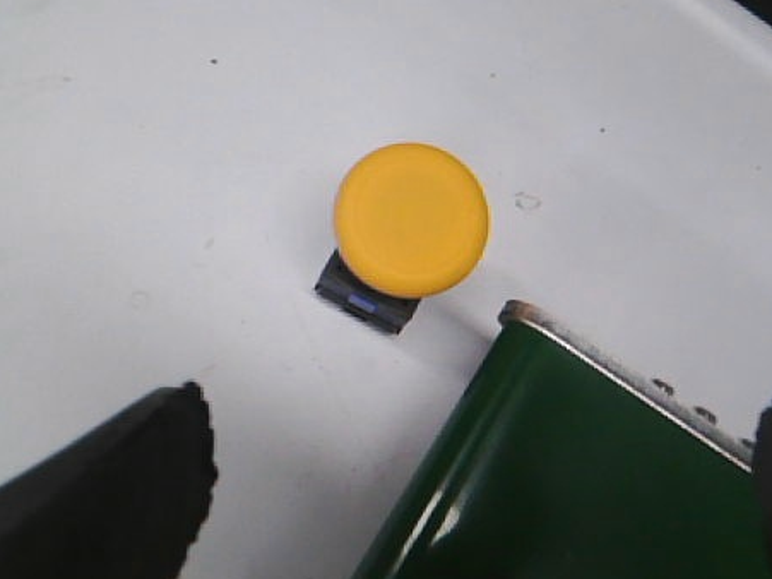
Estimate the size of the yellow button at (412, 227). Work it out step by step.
True span ≈ 3.8 cm
Endpoints: (412, 144), (412, 297)
Apparent span = 297 - 144 = 153 px
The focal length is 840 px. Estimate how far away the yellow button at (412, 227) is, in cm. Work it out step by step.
Depth = focal length · true span / apparent span = 840 · 3.8 / 153 = 20.9 cm
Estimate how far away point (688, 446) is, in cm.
21.2
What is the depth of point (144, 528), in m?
0.093
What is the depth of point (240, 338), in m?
0.258
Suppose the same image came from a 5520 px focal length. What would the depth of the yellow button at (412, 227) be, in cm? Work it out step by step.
Depth = focal length · true span / apparent span = 5520 · 3.8 / 153 = 137.1 cm
